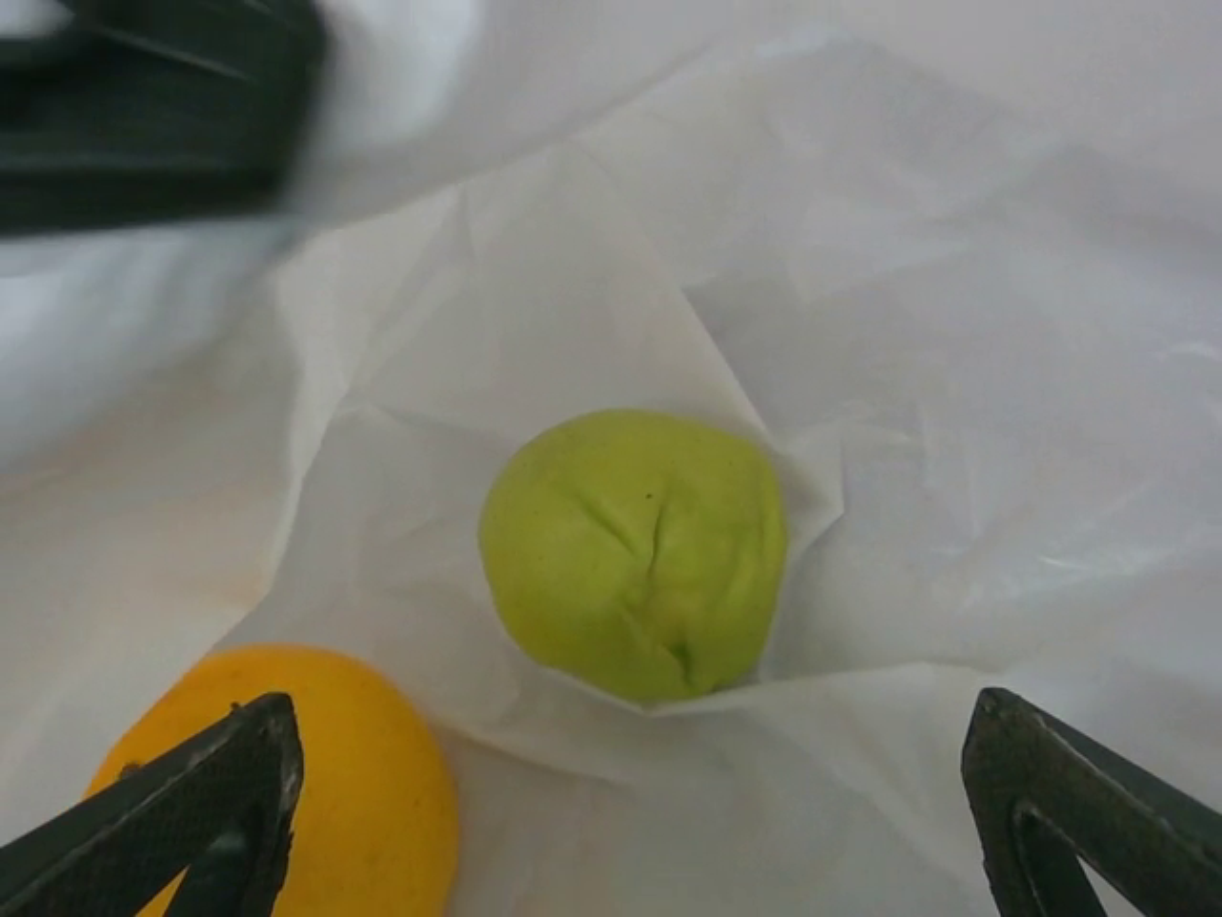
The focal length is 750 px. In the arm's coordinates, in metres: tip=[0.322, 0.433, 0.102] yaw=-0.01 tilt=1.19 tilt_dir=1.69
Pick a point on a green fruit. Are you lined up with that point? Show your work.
Green fruit: at (634, 554)
Going straight down, the gripper lands at: (755, 885)
Gap right in the picture ≈ -0.010 m
Gap up in the picture ≈ 0.051 m
Picture right, in the arm's axes = (cos(yaw), sin(yaw)) = (cos(-0.01), sin(-0.01)) = (1.000, -0.010)
Picture up, in the arm's axes = (-sin(yaw), cos(yaw)) = (0.010, 1.000)
Move = gap right × picture right + gap up × picture up = -0.010 × (1.000, -0.010) + 0.051 × (0.010, 1.000) = (-0.009, 0.051) m
Target = tip + move = (0.322, 0.433) + (-0.009, 0.051) = (0.313, 0.484) m
Distance to move = √((-0.009)² + 0.051²) = 0.052 m
Lined up (within 0.02 m)? 0.052 ≥ 0.02, so no
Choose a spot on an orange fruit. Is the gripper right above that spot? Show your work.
Orange fruit: at (371, 786)
Going straight down, the gripper lands at: (755, 885)
Gap right in the picture ≈ -0.064 m
Gap up in the picture ≈ 0.010 m
Picture right, in the arm's axes = (cos(yaw), sin(yaw)) = (cos(-0.01), sin(-0.01)) = (1.000, -0.010)
Picture up, in the arm's axes = (-sin(yaw), cos(yaw)) = (0.010, 1.000)
Move = gap right × picture right + gap up × picture up = -0.064 × (1.000, -0.010) + 0.010 × (0.010, 1.000) = (-0.064, 0.011) m
Target = tip + move = (0.322, 0.433) + (-0.064, 0.011) = (0.258, 0.444) m
Distance to move = √((-0.064)² + 0.011²) = 0.065 m
Lined up (within 0.02 m)? 0.065 ≥ 0.02, so no
